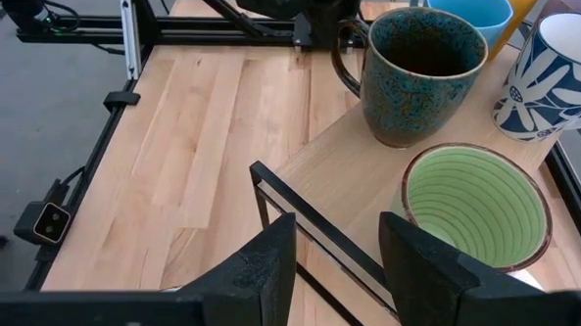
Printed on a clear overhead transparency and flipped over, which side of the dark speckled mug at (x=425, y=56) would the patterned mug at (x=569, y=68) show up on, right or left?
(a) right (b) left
b
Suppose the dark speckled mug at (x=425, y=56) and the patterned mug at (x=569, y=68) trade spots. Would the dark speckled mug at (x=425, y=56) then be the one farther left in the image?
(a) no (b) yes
a
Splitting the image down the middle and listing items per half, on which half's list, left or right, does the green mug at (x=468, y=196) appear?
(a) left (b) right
b
